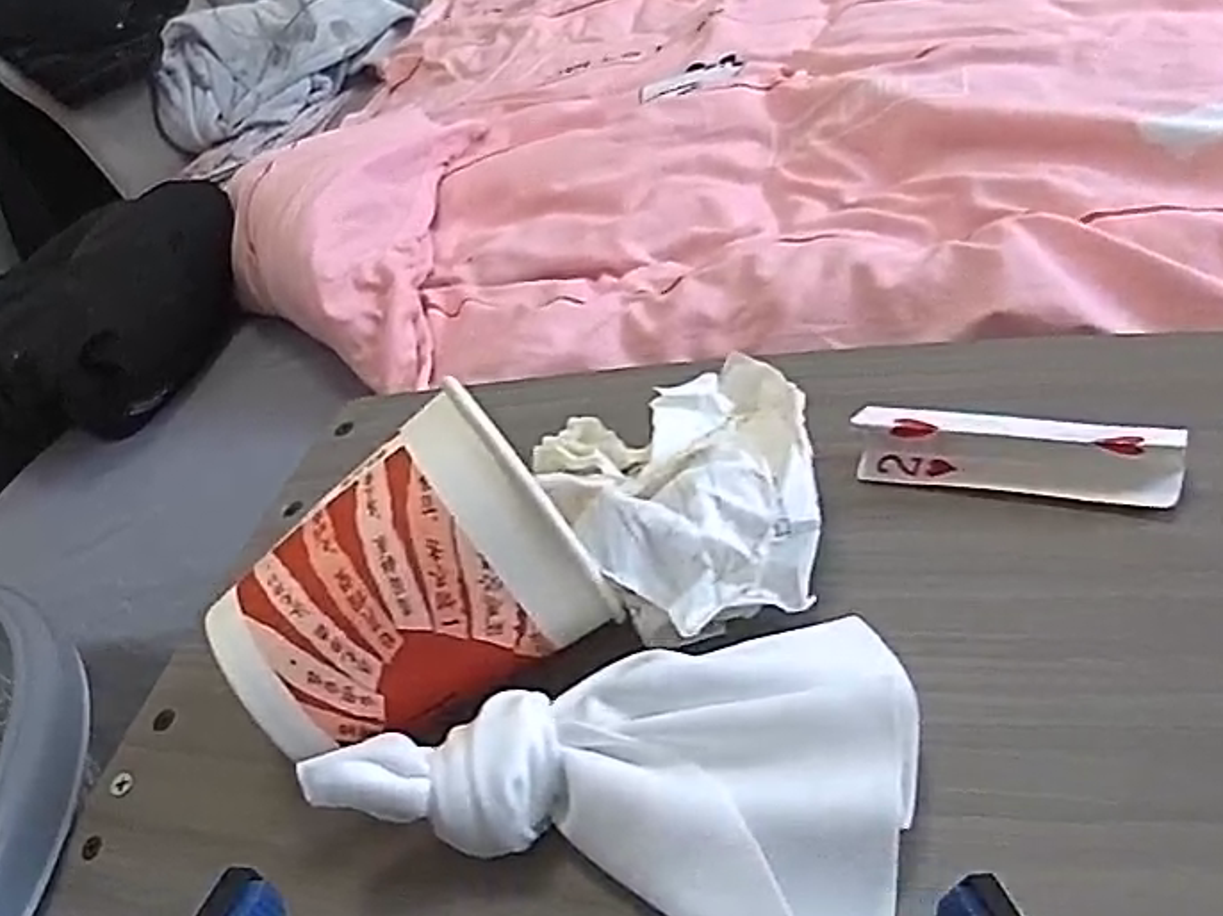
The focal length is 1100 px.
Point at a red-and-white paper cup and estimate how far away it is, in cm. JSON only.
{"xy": [416, 599], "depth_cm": 23.0}
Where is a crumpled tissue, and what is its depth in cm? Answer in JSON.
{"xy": [701, 501], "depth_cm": 24.1}
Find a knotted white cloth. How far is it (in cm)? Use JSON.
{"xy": [701, 786], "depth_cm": 21.0}
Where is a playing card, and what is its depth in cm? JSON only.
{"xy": [1022, 466], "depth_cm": 25.8}
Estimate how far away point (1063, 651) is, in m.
0.224
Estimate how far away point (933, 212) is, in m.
0.552
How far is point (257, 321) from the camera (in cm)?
86.3
